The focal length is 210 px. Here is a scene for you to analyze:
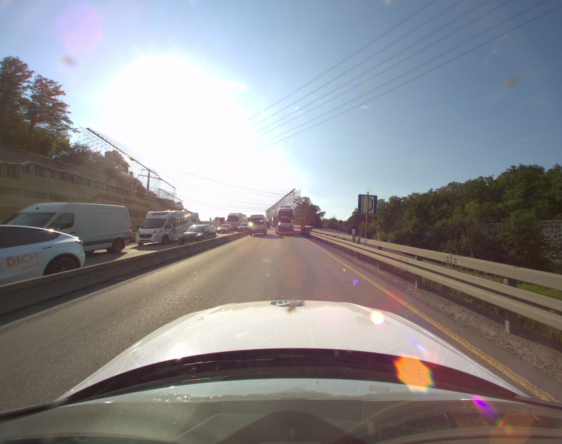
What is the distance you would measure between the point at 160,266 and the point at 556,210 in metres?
112

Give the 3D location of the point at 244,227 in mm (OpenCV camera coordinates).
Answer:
(-7089, 1147, 37293)

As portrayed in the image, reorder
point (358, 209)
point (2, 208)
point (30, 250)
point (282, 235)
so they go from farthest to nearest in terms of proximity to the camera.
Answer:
point (2, 208) > point (282, 235) > point (358, 209) > point (30, 250)

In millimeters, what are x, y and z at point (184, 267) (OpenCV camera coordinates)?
(-3641, 1677, 7625)

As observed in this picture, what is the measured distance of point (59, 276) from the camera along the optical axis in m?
4.58

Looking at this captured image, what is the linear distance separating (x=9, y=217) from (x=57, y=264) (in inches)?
2198

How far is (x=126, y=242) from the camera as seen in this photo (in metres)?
12.5

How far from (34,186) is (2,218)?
9384 millimetres

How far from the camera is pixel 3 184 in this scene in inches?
1523

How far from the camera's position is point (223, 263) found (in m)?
8.21

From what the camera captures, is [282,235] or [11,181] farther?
[11,181]

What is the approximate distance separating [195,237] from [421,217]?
7951 centimetres

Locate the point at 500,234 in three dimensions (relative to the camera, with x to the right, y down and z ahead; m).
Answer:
(48.69, 3.09, 47.51)

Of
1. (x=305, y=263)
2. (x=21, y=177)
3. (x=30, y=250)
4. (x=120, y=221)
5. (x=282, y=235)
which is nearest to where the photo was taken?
(x=30, y=250)

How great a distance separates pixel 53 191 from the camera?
4779 centimetres

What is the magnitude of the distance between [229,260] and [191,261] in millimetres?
1547

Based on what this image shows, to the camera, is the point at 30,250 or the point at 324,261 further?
the point at 324,261

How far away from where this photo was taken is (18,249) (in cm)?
479

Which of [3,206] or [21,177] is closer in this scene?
[3,206]

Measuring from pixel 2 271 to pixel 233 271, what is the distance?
4962 mm

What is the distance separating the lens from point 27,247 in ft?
16.3

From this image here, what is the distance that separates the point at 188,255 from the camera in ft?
34.7

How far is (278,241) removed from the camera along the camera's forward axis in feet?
60.0
